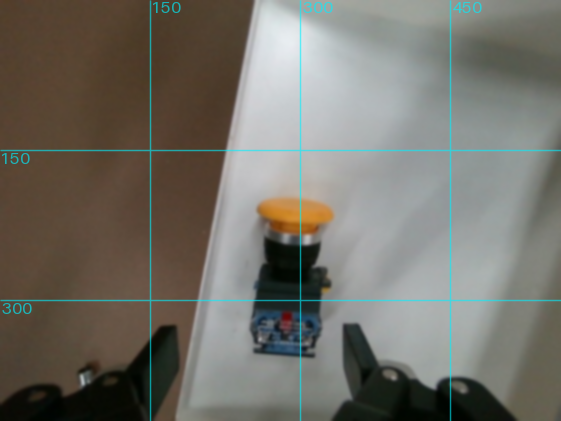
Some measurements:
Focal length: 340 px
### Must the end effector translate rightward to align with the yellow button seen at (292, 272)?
Yes.

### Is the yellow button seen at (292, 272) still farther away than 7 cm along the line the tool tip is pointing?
No.

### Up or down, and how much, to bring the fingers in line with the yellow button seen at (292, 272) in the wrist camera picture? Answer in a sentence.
According to the wrist camera, the yellow button seen at (292, 272) sits relative to the claw's center line at 2.0 cm up.

